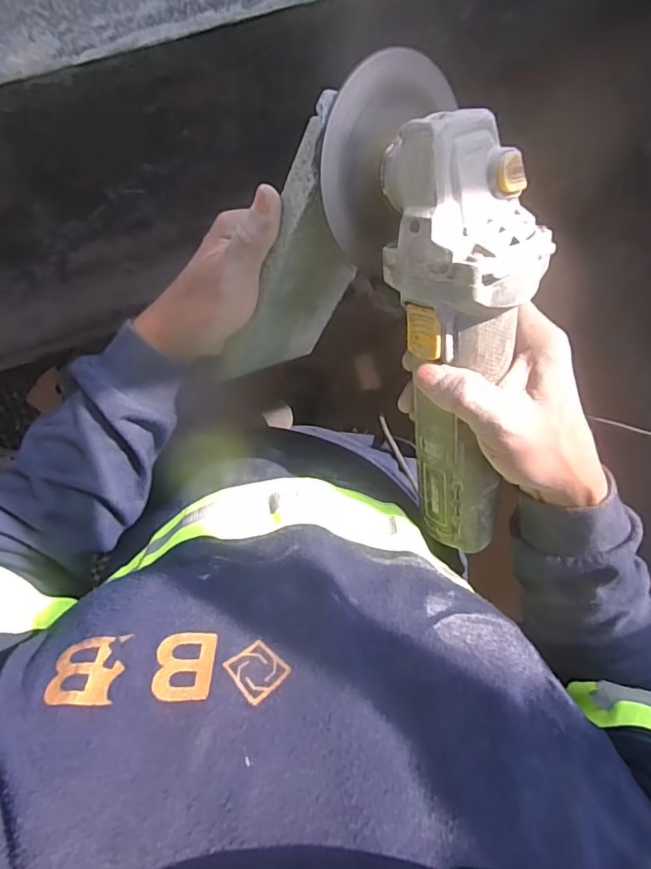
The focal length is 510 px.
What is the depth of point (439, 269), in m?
0.25
